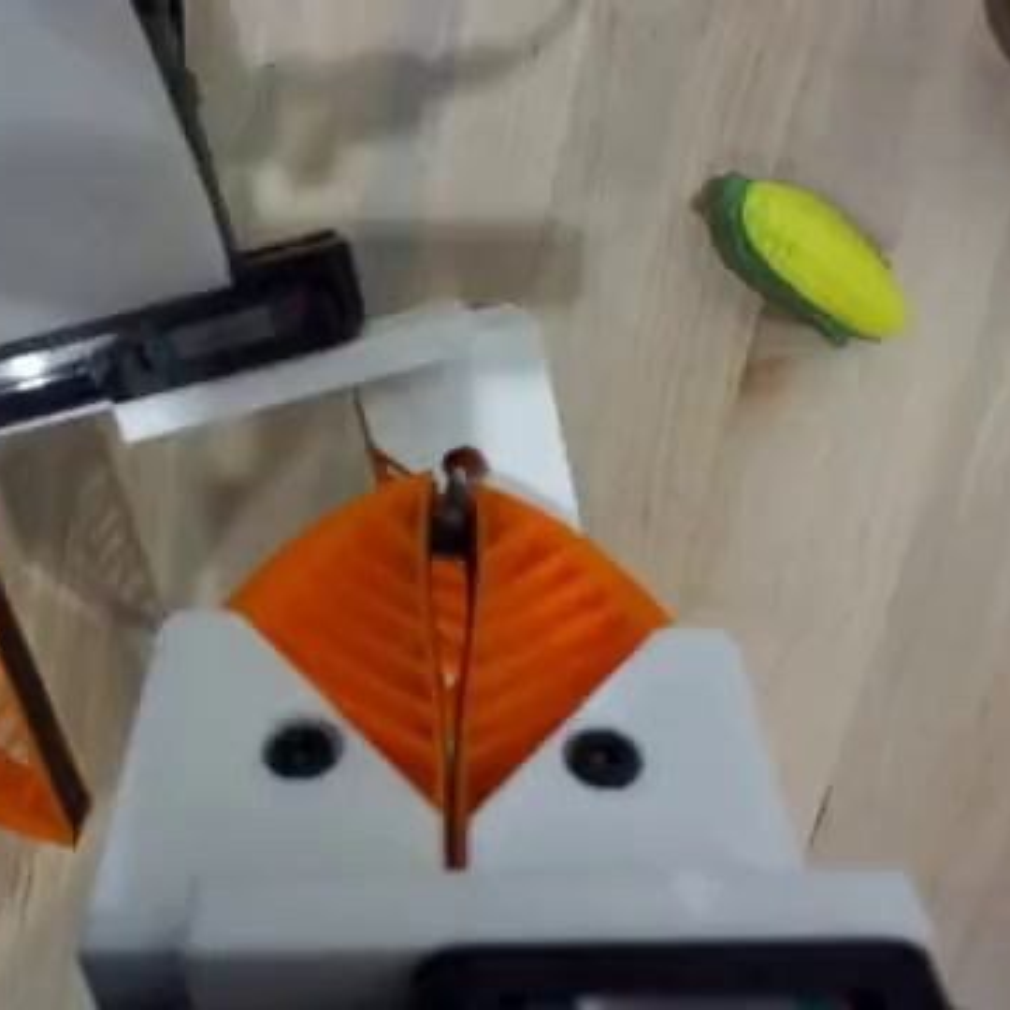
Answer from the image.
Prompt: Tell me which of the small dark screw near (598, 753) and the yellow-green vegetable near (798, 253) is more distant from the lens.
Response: The yellow-green vegetable is further away.

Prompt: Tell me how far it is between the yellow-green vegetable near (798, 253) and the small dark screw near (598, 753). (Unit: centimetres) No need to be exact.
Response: About 29 cm, straight-line.

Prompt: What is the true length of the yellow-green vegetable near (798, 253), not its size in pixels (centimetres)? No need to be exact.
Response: Best guess, 9 cm.

